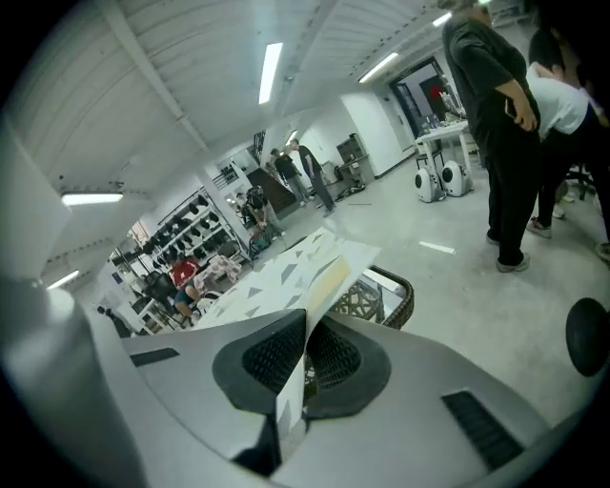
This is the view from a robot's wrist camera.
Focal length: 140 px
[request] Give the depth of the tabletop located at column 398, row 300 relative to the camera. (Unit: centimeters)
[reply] 24.5
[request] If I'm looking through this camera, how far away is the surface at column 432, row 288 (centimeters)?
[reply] 77.1
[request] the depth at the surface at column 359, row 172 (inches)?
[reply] 136.2
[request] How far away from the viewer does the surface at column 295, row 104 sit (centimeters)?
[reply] 303.7
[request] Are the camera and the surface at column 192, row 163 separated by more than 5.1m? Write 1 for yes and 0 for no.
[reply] 0
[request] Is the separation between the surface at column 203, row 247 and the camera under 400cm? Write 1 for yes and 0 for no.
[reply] 1
